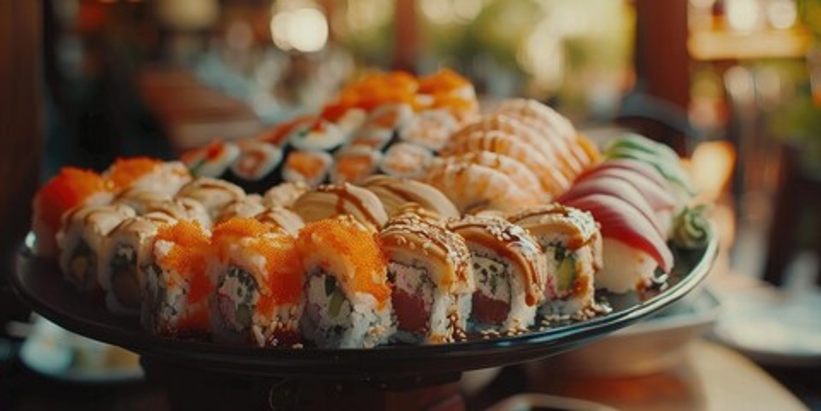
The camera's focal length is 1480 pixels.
The roll with sesame seeds @ [428, 279] has a width of 3.3 cm.
End to end, the black platter @ [349, 360] spans about 25.9 cm.
The distance of the sushi roll @ [344, 285] from the orange fish roe topping @ [351, 250] is about 1.4 cm.
The real width of the sushi roll @ [344, 285] is roughly 3.3 cm.
The direct distance between the roll with sesame seeds @ [428, 279] and the black platter @ [349, 360] works out to 5.5 cm.
